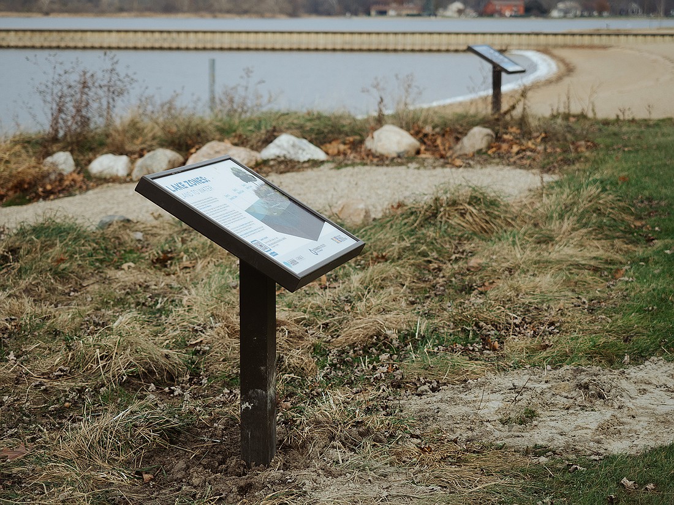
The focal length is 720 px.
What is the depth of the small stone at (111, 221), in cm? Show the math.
Edge pixels: (96, 227), (129, 219)
True span ≈ 35.5 cm
Apparent span = √((129 - 96)² + (227 - 219)²) = 34 px
Distance from the camera = focal length · true span / apparent span = 720 · 35.5 / 34 = 751.8 cm
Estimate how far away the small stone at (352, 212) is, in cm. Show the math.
Edge pixels: (336, 213), (371, 213)
True span ≈ 35.0 cm
Apparent span = 371 - 336 = 35 px
Distance from the camera = focal length · true span / apparent span = 720 · 35.0 / 35 = 720.0 cm
